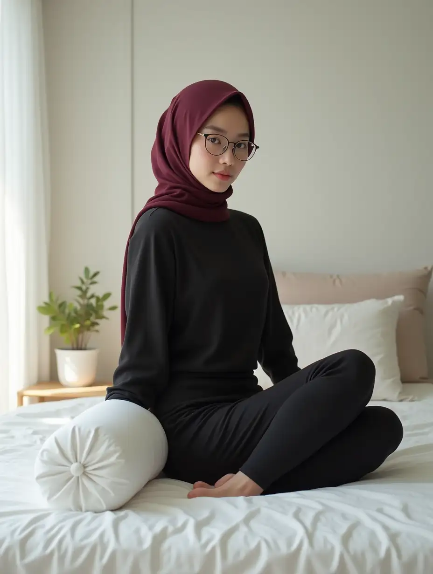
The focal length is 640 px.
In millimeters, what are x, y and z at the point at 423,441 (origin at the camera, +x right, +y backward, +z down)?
(545, -1677, 409)

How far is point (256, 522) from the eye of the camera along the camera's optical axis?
1.07 metres

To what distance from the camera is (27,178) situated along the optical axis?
2992 mm

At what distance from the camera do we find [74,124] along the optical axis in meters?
3.26

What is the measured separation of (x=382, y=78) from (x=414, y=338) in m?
1.29

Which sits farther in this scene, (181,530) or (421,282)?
(421,282)

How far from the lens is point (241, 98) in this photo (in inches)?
59.3

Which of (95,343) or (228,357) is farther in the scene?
(95,343)

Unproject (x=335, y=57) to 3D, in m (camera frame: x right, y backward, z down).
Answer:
(0.58, -3.10, -1.12)

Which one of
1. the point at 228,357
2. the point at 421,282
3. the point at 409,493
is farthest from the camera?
the point at 421,282

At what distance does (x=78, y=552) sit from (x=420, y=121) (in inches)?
105

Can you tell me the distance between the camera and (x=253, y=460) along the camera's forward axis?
1.22m

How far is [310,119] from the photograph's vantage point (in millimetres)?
3119

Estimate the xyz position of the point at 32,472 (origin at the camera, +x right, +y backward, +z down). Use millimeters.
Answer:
(-404, -1400, 408)

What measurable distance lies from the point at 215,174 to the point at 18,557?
35.4 inches

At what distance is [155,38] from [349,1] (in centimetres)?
97

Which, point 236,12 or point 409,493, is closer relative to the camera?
point 409,493

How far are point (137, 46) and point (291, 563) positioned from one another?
2.81 meters

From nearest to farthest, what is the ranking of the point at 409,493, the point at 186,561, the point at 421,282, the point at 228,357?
the point at 186,561 → the point at 409,493 → the point at 228,357 → the point at 421,282

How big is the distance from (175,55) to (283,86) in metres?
0.57

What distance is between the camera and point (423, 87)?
3051 mm

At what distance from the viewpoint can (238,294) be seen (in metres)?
1.48

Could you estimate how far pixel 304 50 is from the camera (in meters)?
3.12
